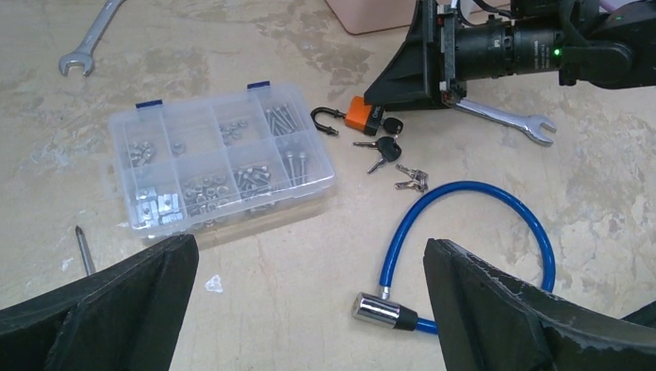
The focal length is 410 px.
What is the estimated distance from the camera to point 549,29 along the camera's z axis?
0.372 m

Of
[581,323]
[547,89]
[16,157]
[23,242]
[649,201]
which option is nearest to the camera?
[581,323]

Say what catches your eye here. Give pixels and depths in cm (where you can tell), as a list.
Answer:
- blue cable lock (385, 310)
- silver wrench (511, 121): 55.8 cm

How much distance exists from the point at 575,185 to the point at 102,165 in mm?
577

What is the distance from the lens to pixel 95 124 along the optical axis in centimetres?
43.7

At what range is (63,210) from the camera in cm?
38.9

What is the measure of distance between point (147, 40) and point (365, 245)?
1.218 ft

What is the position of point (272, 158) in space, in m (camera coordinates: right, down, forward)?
(-0.056, -0.027, 0.414)

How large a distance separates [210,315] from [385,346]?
168 mm

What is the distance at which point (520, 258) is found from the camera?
46.5 centimetres

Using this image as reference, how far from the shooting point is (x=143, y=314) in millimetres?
106

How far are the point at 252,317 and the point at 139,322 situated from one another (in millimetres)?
289

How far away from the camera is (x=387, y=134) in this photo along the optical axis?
50.9cm

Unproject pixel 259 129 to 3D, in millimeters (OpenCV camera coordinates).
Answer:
(-72, -59, 428)

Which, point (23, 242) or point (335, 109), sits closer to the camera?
point (23, 242)

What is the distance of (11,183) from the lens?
391mm

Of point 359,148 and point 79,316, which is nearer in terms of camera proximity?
point 79,316

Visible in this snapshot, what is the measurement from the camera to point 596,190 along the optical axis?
0.538m
